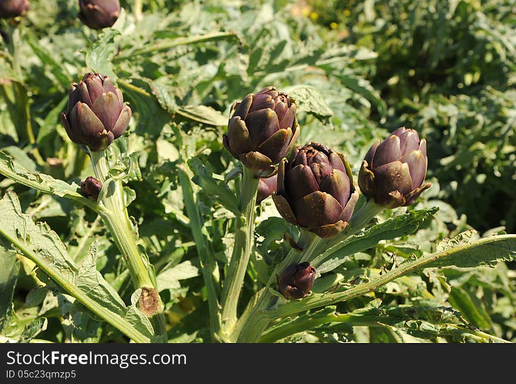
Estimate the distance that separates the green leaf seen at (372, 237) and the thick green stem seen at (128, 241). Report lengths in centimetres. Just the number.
27.3

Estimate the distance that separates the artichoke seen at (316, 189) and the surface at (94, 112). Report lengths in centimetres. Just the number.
25.7

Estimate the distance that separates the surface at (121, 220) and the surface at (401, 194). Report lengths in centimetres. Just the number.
31.7

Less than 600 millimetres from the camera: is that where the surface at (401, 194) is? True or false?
False.

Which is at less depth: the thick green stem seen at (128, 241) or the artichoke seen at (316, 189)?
artichoke

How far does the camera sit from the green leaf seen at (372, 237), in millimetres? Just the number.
844

